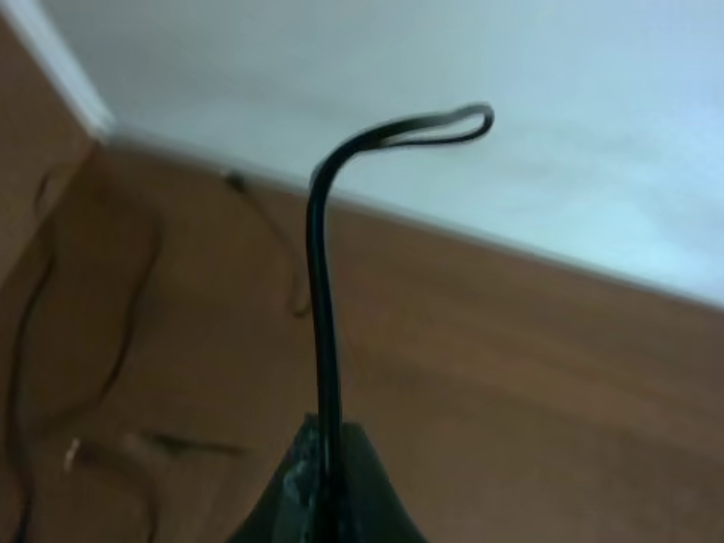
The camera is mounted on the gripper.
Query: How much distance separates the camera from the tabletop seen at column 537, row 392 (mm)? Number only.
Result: 470
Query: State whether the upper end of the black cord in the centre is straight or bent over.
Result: Bent over into a loop
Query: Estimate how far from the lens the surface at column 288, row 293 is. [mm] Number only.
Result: 500
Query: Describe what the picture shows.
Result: A dark gripper at the bottom edge holds up a thin black cord over a brown surface with other cords lying on it, beside a pale area.
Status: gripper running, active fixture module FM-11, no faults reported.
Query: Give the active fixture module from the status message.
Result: FM-11
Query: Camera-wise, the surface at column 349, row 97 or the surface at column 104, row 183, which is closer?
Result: surface at column 349, row 97
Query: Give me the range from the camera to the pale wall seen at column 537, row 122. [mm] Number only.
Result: 380
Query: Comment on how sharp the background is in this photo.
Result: The background is blurry and out of focus.
